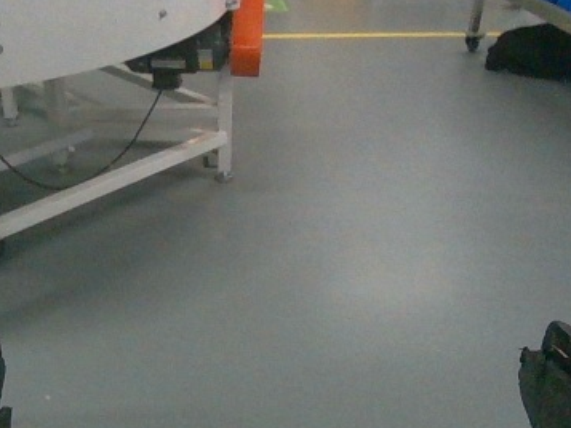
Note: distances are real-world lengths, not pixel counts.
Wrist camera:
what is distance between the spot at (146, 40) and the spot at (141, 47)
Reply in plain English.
Around 2 cm, point to point.
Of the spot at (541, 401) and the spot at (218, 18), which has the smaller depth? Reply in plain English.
The spot at (541, 401) is the nearer one.
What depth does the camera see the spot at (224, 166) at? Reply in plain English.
Around 215 cm.
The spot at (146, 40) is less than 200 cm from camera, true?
yes
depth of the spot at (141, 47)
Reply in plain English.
The spot at (141, 47) sits about 139 cm away.
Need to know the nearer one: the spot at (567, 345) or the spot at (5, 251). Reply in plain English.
The spot at (567, 345), by the look of it.
